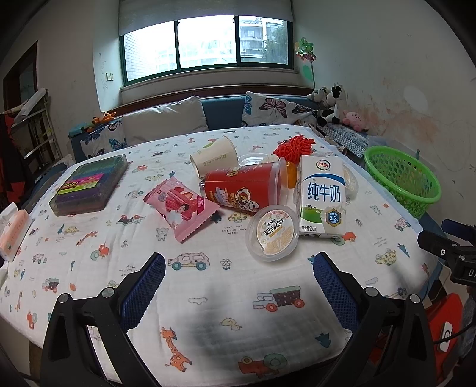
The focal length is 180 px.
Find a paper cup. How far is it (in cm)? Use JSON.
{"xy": [219, 155], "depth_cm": 34.9}
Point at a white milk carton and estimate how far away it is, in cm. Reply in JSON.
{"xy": [321, 184], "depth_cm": 22.1}
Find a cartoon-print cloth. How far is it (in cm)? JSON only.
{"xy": [245, 320], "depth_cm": 16.0}
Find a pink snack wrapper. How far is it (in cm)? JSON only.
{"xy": [184, 210], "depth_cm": 25.7}
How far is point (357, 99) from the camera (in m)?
1.035
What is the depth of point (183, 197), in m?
0.271
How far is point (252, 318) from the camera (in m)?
0.162
